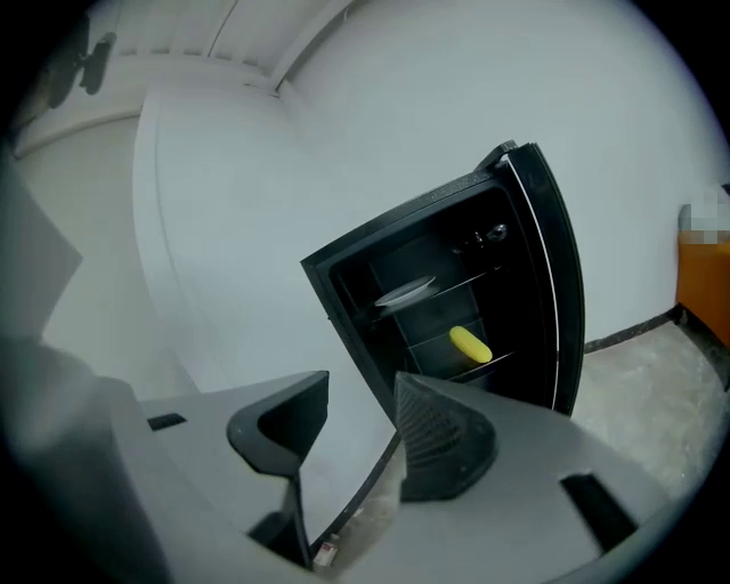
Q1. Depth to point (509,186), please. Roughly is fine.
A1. I'd say 8 in.

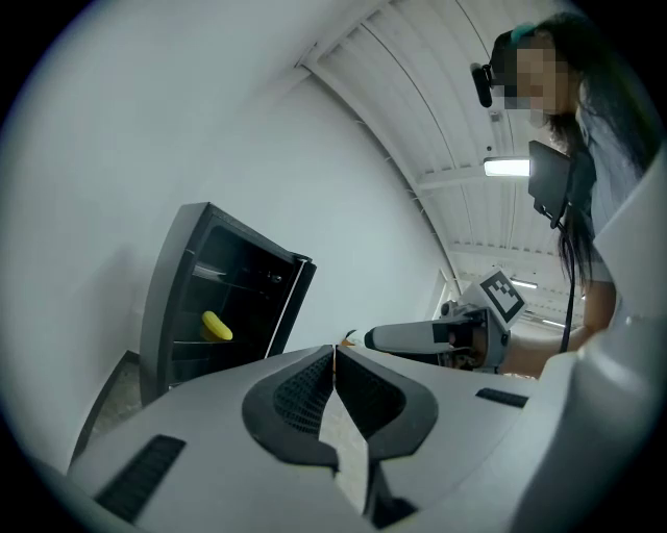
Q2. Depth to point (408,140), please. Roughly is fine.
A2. I'd say 59 in.

